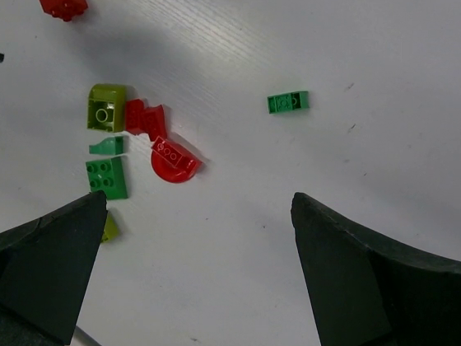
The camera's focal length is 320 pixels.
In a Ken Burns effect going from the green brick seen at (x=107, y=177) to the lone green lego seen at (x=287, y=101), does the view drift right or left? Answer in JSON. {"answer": "right"}
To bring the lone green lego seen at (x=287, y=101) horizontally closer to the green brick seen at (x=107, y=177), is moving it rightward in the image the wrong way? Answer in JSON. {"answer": "yes"}
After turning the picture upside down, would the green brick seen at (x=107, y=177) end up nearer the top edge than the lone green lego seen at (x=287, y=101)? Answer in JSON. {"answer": "yes"}
